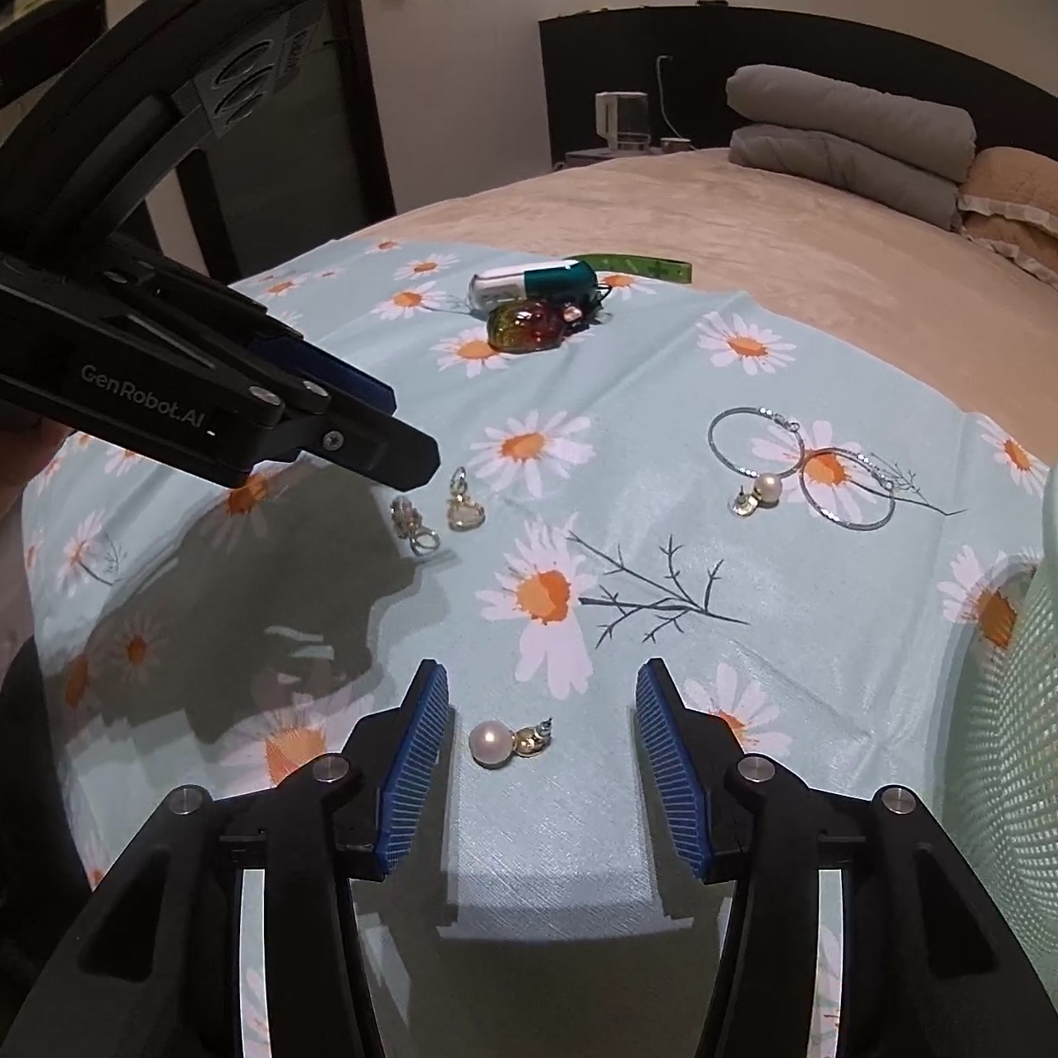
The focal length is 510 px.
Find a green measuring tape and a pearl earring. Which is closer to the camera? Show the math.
Green measuring tape: pixel (607, 261), depth ≈ 33.7 cm
Pearl earring: pixel (492, 744), depth ≈ 13.3 cm
Depths: 13.3 < 33.7
Closer to the camera: pearl earring
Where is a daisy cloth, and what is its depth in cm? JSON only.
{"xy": [218, 636], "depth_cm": 16.2}
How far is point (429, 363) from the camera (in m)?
0.27
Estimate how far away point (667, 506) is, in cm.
18.6
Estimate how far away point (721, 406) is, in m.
0.22
